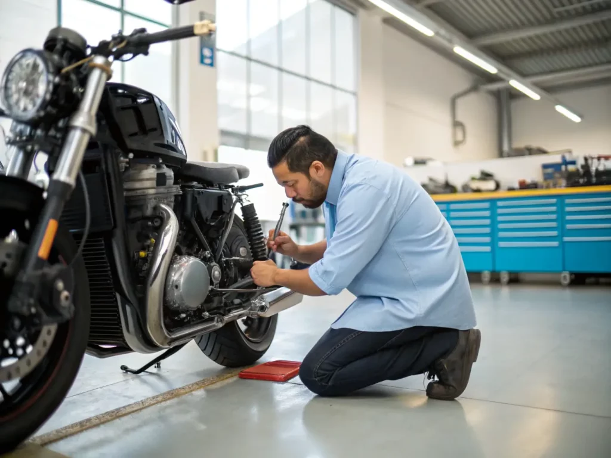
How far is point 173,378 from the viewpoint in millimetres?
1998

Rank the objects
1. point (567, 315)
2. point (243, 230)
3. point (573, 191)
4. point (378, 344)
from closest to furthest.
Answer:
point (378, 344) → point (243, 230) → point (567, 315) → point (573, 191)

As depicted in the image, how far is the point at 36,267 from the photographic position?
1.03m

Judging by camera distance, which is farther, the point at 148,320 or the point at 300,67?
the point at 300,67

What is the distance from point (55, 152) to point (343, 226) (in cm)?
81

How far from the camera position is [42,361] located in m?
1.18

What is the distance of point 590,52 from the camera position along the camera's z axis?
10.8 meters

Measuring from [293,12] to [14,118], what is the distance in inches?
272

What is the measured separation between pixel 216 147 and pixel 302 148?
4225 mm

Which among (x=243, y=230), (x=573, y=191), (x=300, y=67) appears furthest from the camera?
(x=300, y=67)

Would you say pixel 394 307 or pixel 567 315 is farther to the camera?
pixel 567 315

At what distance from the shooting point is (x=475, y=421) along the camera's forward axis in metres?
1.47

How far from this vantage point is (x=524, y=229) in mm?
5738

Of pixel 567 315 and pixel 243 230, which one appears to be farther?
pixel 567 315

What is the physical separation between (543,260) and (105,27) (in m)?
4.92

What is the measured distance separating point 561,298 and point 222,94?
165 inches

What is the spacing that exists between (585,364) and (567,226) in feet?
12.3

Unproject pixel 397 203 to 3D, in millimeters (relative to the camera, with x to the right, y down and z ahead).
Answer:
(290, -82, 1679)

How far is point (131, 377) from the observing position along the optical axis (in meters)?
2.02

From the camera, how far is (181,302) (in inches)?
59.9

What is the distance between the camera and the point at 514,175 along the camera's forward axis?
6.32 meters

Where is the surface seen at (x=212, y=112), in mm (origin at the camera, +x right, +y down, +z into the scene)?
(-997, -1246, 5699)

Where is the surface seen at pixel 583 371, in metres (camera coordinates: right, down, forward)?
(1.04, 0.53, 2.00)
